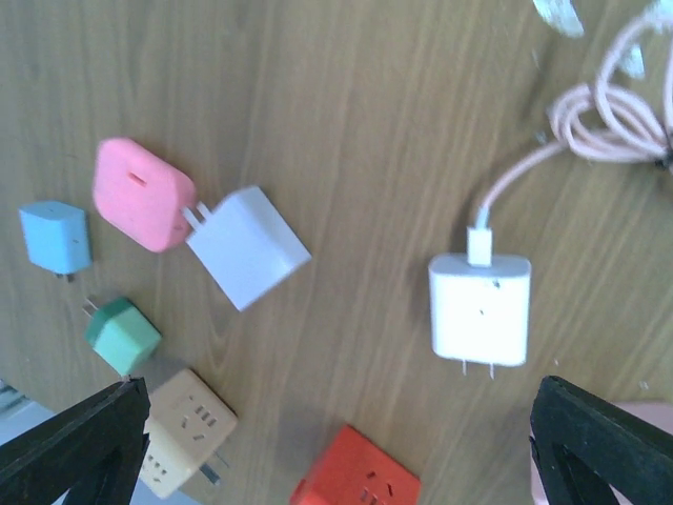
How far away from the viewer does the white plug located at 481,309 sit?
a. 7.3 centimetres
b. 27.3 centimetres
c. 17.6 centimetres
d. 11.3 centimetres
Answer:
c
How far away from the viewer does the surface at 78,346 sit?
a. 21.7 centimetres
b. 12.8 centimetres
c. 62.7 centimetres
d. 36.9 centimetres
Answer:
d
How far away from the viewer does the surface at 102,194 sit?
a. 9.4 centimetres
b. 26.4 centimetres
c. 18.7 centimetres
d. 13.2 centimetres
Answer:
b
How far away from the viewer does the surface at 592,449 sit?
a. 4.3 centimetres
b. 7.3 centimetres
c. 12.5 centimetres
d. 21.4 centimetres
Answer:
b
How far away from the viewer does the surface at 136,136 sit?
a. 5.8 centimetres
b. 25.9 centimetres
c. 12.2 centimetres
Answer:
b
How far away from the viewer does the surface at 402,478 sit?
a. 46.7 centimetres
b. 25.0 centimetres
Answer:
b
